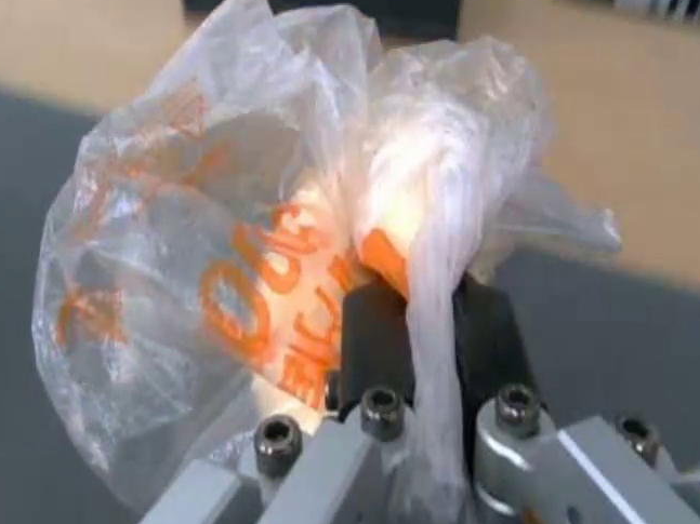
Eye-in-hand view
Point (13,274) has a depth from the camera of 23.8 cm.
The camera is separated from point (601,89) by 36.7 cm.
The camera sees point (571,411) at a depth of 20.6 cm.
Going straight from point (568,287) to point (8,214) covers 27.2 cm.
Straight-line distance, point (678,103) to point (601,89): 5.5 cm.
